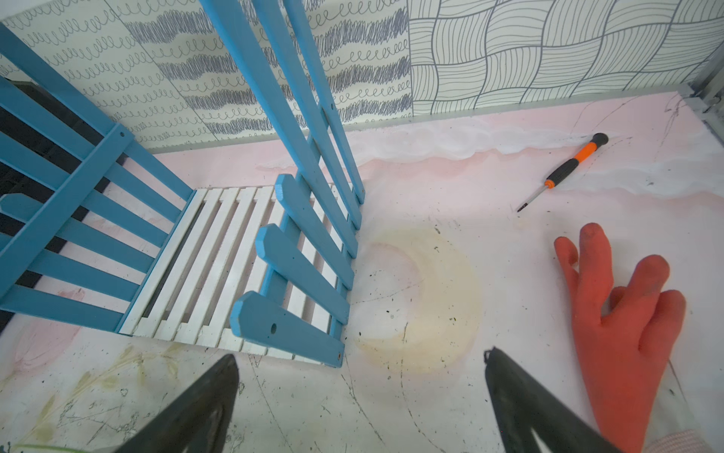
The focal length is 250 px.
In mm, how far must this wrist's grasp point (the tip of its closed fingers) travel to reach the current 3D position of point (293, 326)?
86

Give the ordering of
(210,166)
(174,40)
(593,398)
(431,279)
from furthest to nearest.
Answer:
(210,166) > (174,40) > (431,279) > (593,398)

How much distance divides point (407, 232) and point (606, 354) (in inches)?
7.71

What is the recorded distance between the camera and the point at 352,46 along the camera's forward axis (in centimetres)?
36.0

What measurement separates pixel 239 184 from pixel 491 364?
0.43 meters

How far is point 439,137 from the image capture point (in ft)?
1.23

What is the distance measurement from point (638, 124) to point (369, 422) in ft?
1.48

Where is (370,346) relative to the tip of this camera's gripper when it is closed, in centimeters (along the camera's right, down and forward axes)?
(1.2, 6.8, 16.4)

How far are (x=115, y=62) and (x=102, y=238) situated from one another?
12.22 inches

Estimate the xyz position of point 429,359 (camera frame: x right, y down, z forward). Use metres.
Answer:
(0.068, 0.122, 0.242)

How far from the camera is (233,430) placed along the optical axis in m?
0.25

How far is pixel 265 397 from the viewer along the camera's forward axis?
25.7cm

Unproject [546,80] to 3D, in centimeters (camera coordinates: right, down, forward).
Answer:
(27.3, -19.2, 36.8)

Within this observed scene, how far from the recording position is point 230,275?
1.037ft

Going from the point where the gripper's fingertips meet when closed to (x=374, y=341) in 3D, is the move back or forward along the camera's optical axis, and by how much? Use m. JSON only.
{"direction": "forward", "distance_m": 0.165}

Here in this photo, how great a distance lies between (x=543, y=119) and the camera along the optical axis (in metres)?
0.35

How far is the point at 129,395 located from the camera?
0.29 m

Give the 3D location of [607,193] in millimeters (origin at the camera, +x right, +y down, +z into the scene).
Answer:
(278, -30, 282)

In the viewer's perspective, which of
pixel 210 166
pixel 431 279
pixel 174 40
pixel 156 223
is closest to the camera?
pixel 431 279

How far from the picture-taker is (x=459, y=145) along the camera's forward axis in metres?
0.36

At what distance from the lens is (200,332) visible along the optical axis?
291mm

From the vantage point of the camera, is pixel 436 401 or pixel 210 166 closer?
pixel 436 401

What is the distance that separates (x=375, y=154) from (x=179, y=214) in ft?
1.03

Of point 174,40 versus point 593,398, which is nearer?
point 593,398

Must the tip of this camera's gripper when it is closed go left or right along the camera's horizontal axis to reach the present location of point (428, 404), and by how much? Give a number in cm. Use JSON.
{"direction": "right", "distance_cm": 6.2}

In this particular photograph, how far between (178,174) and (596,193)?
2.117 ft
